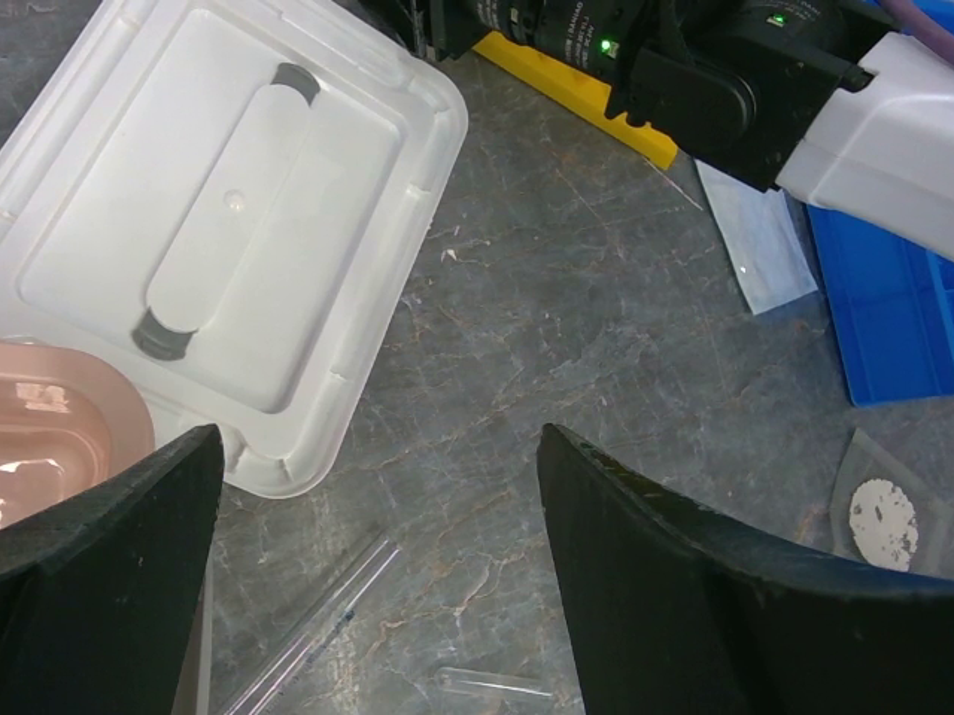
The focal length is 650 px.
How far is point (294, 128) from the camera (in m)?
0.392
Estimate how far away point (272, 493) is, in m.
0.341
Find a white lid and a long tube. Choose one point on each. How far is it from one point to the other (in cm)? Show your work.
White lid: pixel (185, 231), depth ≈ 35.6 cm
Long tube: pixel (331, 614), depth ≈ 35.4 cm
Difference in the image plane ≈ 22.6 cm
Depth difference = 35.6 - 35.4 = 0.2 cm
Total distance = sqrt(difference in the image plane^2 + depth difference^2) = sqrt(22.6^2 + 0.2^2) = 22.6 cm
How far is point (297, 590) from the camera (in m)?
0.349
